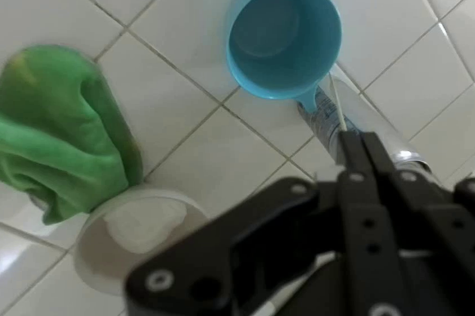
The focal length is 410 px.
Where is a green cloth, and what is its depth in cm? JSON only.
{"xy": [47, 139], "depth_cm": 33.8}
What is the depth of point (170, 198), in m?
0.42
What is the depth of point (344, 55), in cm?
42.5
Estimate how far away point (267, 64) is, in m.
0.38
